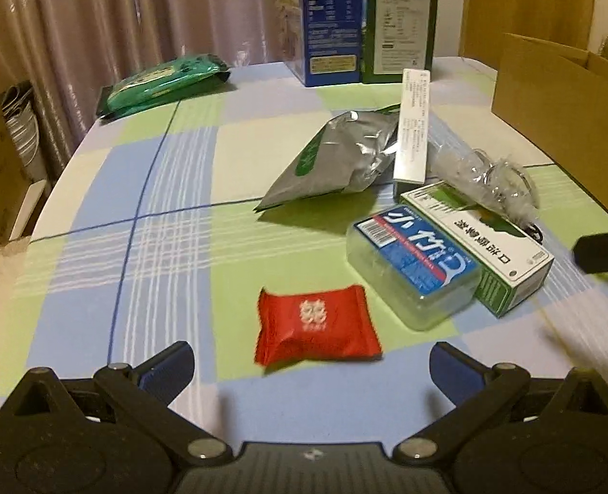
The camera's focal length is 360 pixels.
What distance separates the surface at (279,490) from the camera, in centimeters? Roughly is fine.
It's roughly 5 cm from the lens.
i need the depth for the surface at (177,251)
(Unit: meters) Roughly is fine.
About 0.27 m.
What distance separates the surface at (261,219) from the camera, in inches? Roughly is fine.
Looks like 12 in.
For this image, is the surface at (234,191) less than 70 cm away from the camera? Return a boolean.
True
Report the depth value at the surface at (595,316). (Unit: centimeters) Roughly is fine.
20 cm.
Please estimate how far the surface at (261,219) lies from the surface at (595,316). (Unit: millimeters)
Around 279 mm.
